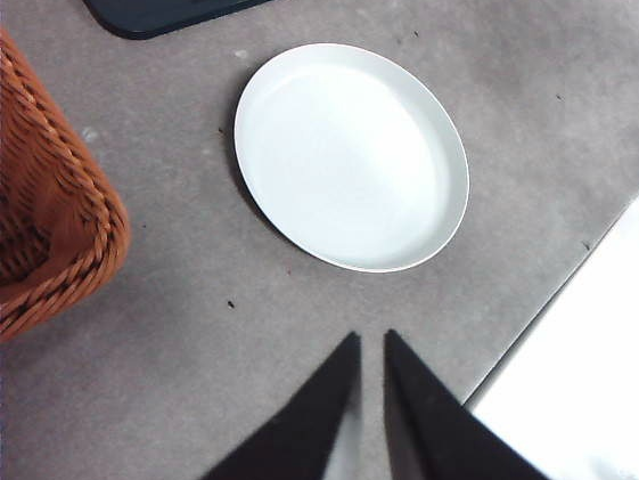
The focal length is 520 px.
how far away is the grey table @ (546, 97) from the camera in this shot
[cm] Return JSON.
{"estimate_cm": 52.8}
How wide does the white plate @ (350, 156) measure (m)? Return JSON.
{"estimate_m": 0.188}
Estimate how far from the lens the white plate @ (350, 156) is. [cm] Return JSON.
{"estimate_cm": 39.6}
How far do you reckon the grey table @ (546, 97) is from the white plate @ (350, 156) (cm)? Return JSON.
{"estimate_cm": 24.6}
